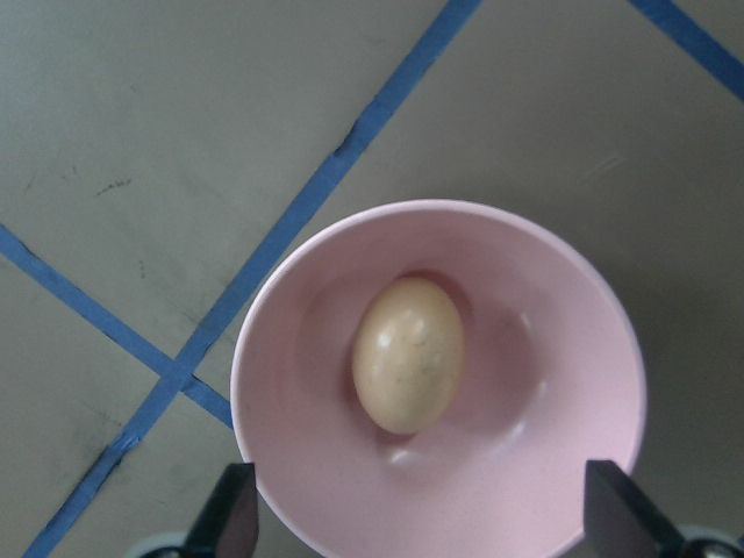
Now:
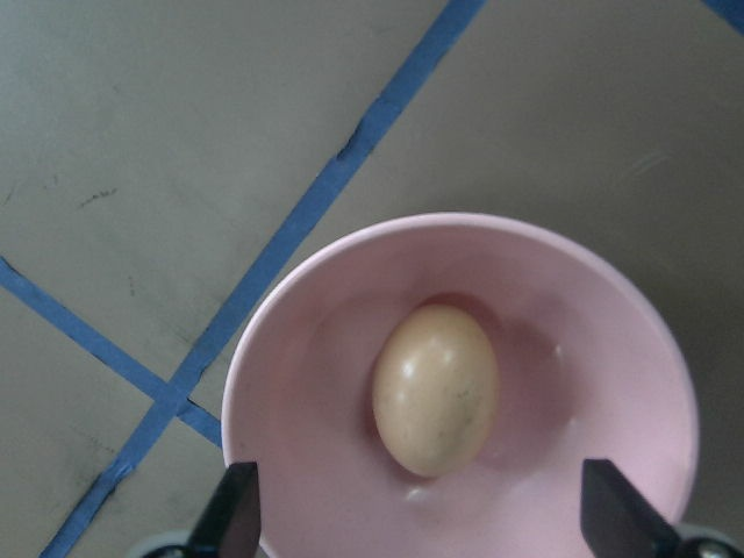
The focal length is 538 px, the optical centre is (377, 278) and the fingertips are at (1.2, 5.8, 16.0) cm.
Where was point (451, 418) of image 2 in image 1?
[421, 382]
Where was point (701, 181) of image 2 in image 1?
[654, 181]
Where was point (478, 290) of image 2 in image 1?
[452, 268]
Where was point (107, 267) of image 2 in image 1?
[120, 252]
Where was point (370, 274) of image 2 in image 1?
[358, 254]
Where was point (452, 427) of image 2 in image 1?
[422, 389]
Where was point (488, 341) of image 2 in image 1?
[457, 311]
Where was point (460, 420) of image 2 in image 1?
[429, 383]
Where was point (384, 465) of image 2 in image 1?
[363, 428]
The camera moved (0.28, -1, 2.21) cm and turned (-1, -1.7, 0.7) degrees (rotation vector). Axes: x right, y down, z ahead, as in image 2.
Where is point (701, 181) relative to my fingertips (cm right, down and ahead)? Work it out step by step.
In image 1: (654, 181)
Lens distortion: small
With the camera's turn undone = (654, 181) rotated by (1, 1.7, -0.7) degrees = (674, 166)
Parallax in x = 674 - 701 = -27 px
Pixels from centre = 674 - 377 = 297 px
Depth = (focal length * move right - pixels from centre * move ahead) / parallax = (538 * 0.28 - 297 * 2.21) / (-27) = (150.64 - 656.37) / (-27) = -505.73 / (-27) = 18.7 cm
Right of the camera = (x - centre x) * depth / focal length = (701 - 377) * 18.7 / 538 = 11.3 cm
Down from the camera = (y - centre y) * depth / focal length = (181 - 278) * 18.7 / 538 = -3.4 cm
From the fingertips = (right, down, depth) - fingertips = (11.3, -3.4, 18.7) - (1.2, 5.8, 16.0) = (10.1, -9.2, 2.7) cm
Is that point where the fingertips would close? no
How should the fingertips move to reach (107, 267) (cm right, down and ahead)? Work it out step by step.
In image 1: (120, 252)
Lens distortion: small
With the camera's turn undone = (120, 252) rotated by (1, 1.7, -0.7) degrees = (139, 246)
Parallax in x = 139 - 107 = 32 px
Pixels from centre = 139 - 377 = -238 px
Depth = (focal length * move right - pixels from centre * move ahead) / parallax = (538 * 0.28 - (-238) * 2.21) / 32 = (150.64 - (-525.98)) / 32 = 676.62 / 32 = 21.1 cm
Right of the camera = (x - centre x) * depth / focal length = (107 - 377) * 21.1 / 538 = -10.6 cm
Down from the camera = (y - centre y) * depth / focal length = (267 - 278) * 21.1 / 538 = -0.4 cm
From the fingertips = (right, down, depth) - fingertips = (-10.6, -0.4, 21.1) - (1.2, 5.8, 16.0) = (-11.8, -6.2, 5.1) cm
Is that point where the fingertips would close? no
